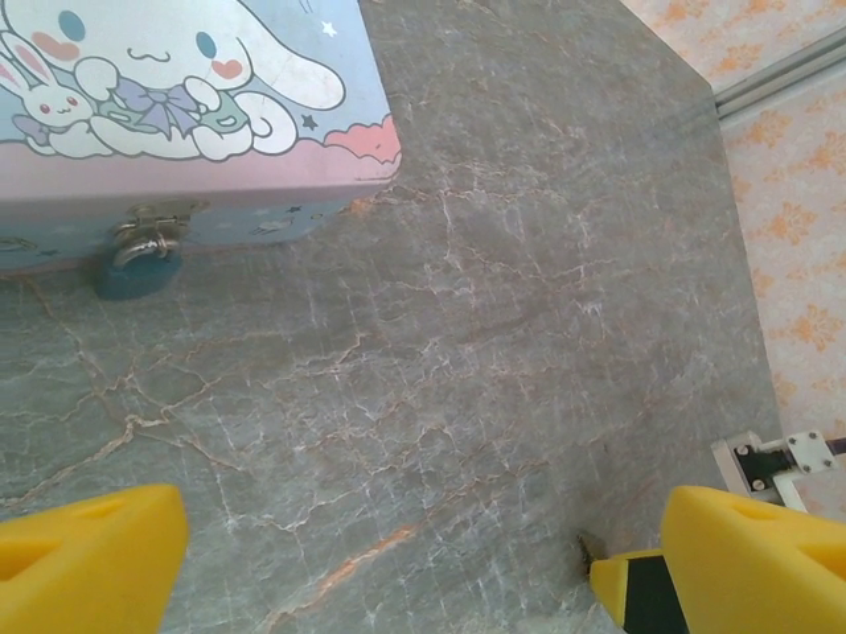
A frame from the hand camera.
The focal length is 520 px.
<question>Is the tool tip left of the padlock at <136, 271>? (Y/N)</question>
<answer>N.</answer>
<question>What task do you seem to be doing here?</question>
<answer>Unclear; perhaps handling a padlocked box</answer>
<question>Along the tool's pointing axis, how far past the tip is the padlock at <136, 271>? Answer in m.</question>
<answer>0.093 m or so.</answer>
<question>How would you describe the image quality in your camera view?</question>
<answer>Slightly soft and hazy, with washed-out colours</answer>
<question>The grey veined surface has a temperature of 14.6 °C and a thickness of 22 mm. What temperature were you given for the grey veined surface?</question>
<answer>The grey veined surface has a temperature of 14.6 °C.</answer>
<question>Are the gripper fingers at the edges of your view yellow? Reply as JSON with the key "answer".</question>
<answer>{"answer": "yes"}</answer>
